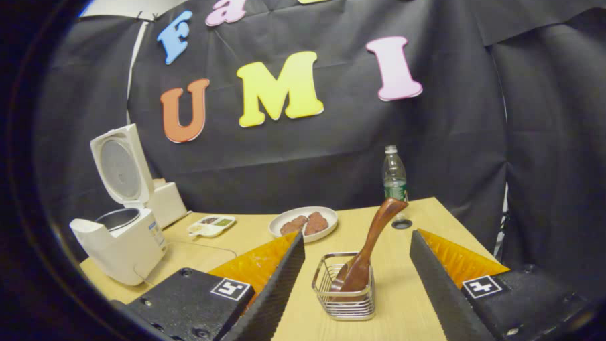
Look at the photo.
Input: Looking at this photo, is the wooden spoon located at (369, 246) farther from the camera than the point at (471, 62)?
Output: Nope
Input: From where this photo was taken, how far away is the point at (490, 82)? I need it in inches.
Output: 20.9 inches
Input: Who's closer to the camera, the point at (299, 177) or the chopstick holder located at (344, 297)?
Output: The chopstick holder located at (344, 297)
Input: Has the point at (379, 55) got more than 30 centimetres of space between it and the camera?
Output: Yep
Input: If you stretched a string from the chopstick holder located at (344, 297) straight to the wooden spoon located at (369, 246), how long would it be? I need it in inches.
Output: 3.4 inches
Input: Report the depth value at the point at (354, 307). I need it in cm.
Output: 22.6 centimetres
